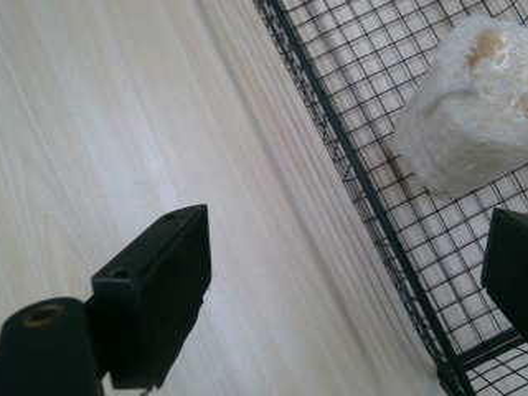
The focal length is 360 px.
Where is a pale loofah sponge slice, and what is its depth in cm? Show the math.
Location: (490, 111)
Edges: (450, 34), (517, 167)
Size in the image = √((517 − 450)² + (167 − 34)²) = 149 px
Real size ≈ 5.9 cm
Distance from the camera = focal length × real size ÷ size in the image = 360 × 5.9 ÷ 149 = 14.3 cm
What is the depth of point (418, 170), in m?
0.193
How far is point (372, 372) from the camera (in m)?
0.206
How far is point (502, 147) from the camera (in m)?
0.133
